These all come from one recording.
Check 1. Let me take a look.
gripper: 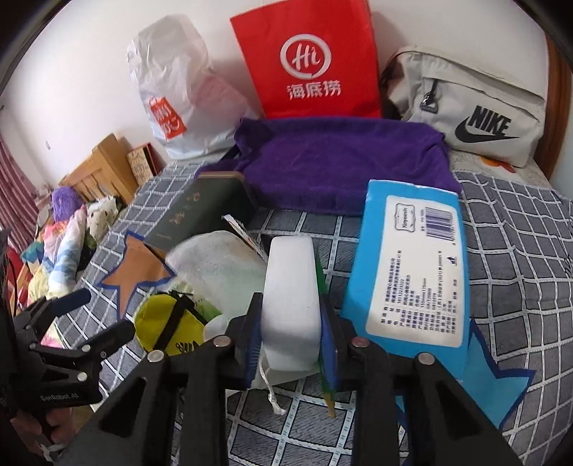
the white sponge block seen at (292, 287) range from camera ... 5 inches.
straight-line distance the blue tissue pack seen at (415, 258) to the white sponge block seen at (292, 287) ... 3 inches.
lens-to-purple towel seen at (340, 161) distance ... 12 inches.
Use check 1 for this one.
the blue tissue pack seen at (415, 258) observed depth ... 5 inches.
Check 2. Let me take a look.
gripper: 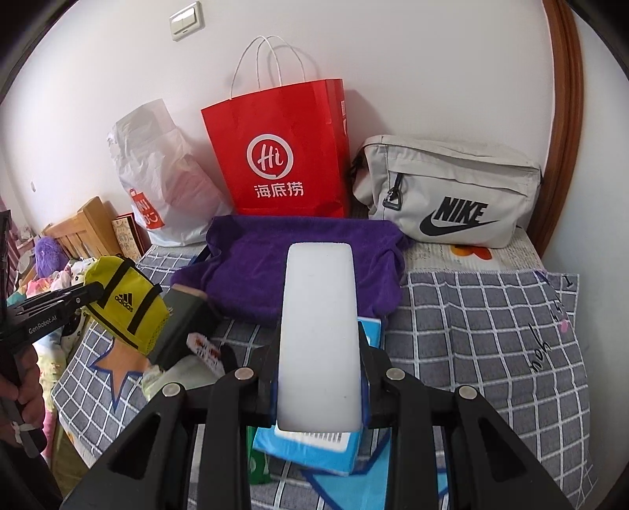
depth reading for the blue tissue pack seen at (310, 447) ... 6 inches.
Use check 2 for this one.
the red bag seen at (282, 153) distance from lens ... 14 inches.
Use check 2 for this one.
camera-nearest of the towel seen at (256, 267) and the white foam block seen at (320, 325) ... The white foam block.
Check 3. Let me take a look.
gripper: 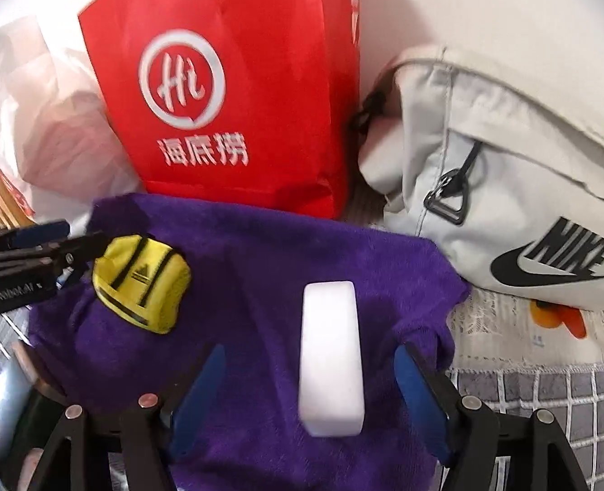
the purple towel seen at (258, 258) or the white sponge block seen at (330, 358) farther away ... The purple towel.
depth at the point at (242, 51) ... 6 inches.
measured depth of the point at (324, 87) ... 6 inches.
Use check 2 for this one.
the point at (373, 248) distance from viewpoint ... 15 inches.
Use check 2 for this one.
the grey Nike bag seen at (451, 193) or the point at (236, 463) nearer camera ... The point at (236, 463).
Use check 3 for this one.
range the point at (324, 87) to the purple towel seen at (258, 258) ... 6 inches.
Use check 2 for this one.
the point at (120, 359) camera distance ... 11 inches.
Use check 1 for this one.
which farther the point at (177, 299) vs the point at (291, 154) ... The point at (291, 154).
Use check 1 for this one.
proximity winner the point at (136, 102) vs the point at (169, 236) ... The point at (169, 236).
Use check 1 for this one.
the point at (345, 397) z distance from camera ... 5 inches.
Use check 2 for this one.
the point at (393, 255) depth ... 13 inches.
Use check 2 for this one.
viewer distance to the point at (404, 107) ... 14 inches.
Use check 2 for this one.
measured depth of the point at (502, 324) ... 10 inches.
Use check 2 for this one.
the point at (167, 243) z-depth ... 19 inches.
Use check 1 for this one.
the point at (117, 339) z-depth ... 4 inches.
